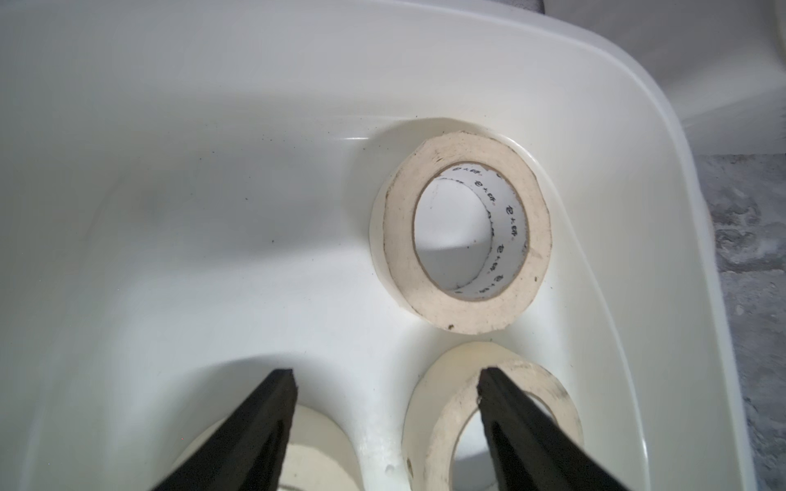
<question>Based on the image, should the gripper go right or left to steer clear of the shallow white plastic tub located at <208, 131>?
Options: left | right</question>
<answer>right</answer>
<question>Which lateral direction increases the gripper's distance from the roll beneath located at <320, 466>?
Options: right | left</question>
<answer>right</answer>
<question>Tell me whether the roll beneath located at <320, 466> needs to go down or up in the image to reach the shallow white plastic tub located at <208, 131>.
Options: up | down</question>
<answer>up</answer>
